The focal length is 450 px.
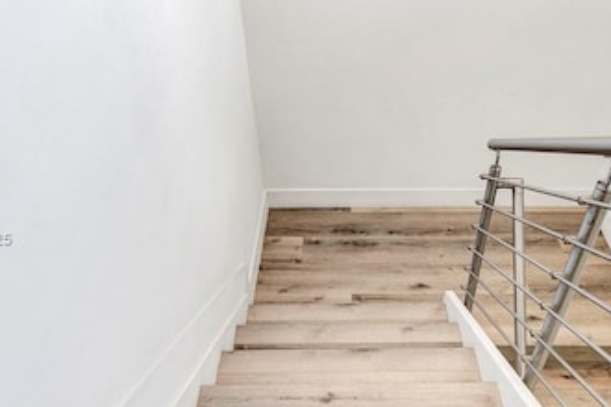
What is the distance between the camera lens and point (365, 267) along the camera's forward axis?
287cm

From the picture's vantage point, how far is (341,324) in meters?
2.25

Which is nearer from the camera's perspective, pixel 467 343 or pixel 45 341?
pixel 45 341

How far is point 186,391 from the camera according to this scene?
4.92 feet

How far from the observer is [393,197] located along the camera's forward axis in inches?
131

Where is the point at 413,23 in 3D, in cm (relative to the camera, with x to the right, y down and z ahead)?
(65, -103, 264)

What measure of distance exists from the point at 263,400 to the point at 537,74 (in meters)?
2.46

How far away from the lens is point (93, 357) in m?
0.99

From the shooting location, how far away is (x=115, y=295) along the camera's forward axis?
1101 millimetres

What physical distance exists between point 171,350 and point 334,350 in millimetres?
763

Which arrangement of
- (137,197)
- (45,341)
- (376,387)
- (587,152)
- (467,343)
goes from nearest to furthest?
(45,341) → (587,152) → (137,197) → (376,387) → (467,343)

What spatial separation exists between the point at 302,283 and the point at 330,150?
3.19 feet

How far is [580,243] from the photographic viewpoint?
102cm

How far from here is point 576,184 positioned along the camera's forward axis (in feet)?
10.1

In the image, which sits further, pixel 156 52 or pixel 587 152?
pixel 156 52

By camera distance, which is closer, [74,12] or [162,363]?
[74,12]

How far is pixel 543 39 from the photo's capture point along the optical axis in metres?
2.59

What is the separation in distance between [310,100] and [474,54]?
1.06 metres

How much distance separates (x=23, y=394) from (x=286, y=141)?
256cm

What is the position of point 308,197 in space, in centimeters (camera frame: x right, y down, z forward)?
(5, -3, 342)

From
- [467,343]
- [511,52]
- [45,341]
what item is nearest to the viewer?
[45,341]

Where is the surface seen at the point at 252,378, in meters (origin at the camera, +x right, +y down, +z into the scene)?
(-0.20, 0.71, 1.82)

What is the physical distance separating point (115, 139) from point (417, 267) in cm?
212
